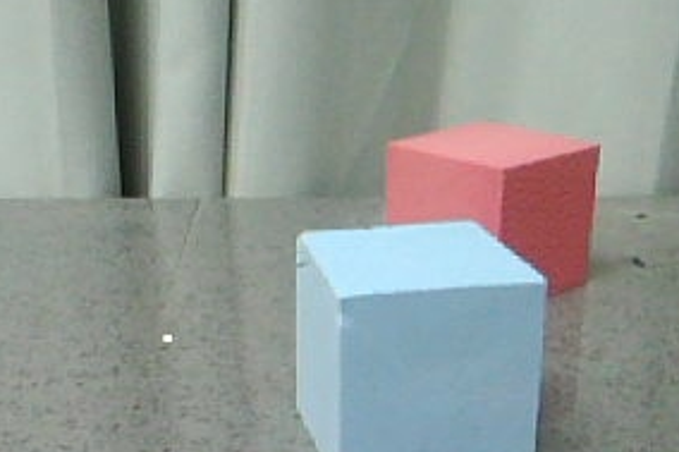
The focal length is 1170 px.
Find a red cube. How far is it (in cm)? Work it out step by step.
Pixel: (496, 197)
Edges: (386, 181), (593, 220)
Size in the image = sqrt((593 - 386)**2 + (220 - 181)**2) = 211 px
Physical size ~ 8.6 cm
Distance = focal length * physical size / size in the image = 1170 * 8.6 / 211 = 47.7 cm
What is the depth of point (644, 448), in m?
0.360
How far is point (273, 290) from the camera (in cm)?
49.7
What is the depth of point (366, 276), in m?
0.334
